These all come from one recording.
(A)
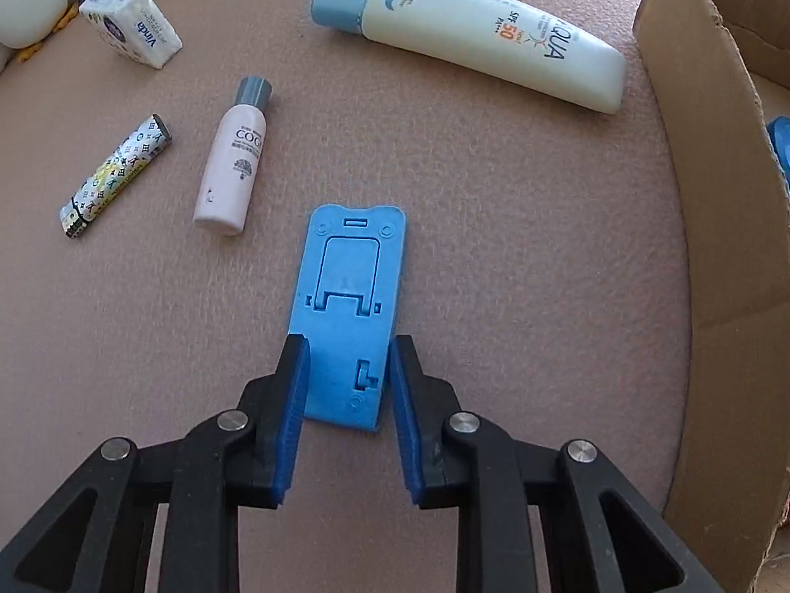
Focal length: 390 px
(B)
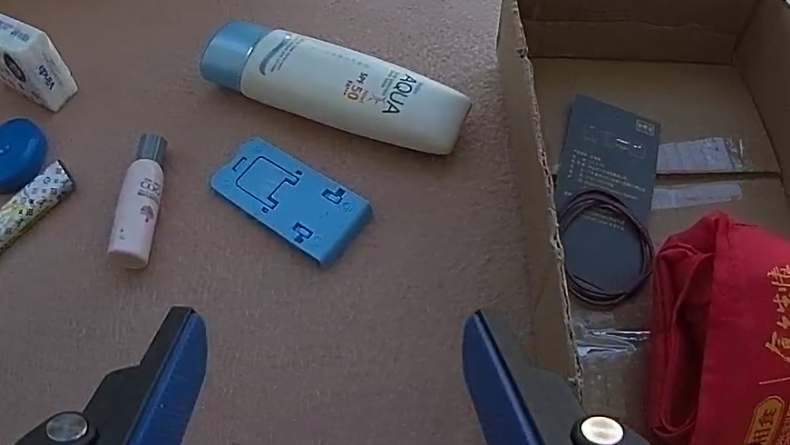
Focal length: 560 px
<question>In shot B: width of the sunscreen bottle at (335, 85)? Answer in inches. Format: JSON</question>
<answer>{"value_in": 1.7}</answer>
